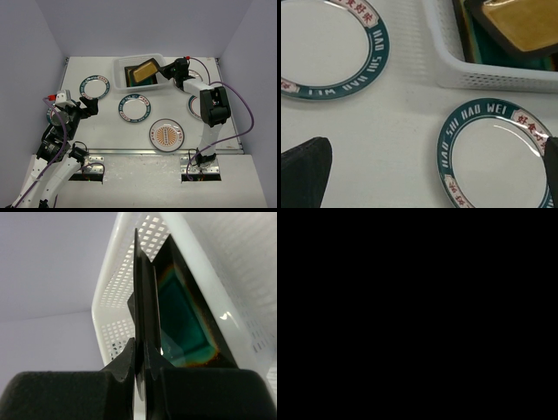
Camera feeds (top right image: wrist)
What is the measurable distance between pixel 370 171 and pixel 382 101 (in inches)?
3.78

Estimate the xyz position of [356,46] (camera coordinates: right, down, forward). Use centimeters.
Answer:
(-8.5, -7.9, 50.0)

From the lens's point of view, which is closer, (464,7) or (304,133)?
(304,133)

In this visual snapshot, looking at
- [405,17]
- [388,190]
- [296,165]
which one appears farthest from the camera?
[405,17]

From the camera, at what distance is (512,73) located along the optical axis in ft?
1.482

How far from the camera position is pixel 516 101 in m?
0.548

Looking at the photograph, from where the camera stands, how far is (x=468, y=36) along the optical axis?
0.545 m

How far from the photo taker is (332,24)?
50.5cm

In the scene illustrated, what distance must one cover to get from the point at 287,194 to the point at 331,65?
1.228 feet

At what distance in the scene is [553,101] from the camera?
0.574 metres

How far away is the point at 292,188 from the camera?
118 millimetres

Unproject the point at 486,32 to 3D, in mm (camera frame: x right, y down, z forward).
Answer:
(102, -109, 539)

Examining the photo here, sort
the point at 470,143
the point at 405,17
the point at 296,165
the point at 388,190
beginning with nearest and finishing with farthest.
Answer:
the point at 296,165 → the point at 388,190 → the point at 470,143 → the point at 405,17

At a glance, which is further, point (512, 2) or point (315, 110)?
point (512, 2)

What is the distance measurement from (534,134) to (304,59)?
13.30 inches

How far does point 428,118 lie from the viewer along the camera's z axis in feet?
1.592

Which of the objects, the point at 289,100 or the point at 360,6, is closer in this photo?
the point at 289,100

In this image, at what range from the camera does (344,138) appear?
0.436m

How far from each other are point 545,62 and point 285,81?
1.330 feet

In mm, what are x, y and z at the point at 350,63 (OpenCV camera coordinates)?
(-91, -53, 483)

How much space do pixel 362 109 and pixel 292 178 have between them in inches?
13.61

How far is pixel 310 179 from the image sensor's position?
13.2cm

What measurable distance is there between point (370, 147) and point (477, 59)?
20.5cm
